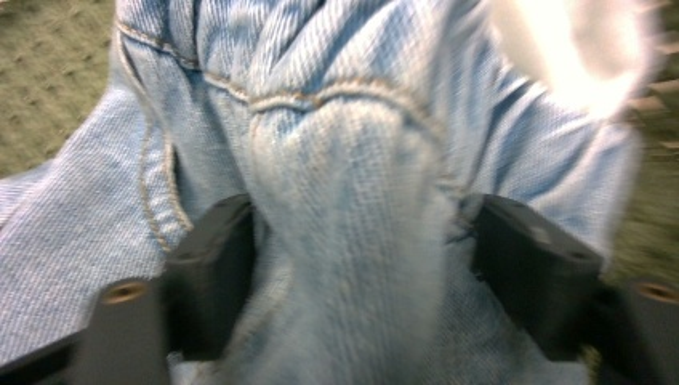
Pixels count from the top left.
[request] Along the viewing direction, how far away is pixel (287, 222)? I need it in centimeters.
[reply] 8.6
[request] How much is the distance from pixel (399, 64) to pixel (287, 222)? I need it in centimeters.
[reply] 4.5
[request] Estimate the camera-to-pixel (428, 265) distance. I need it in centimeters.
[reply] 8.5
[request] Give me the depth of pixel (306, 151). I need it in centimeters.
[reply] 7.8
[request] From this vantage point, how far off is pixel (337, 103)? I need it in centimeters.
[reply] 7.6
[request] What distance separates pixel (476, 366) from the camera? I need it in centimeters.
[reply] 9.4
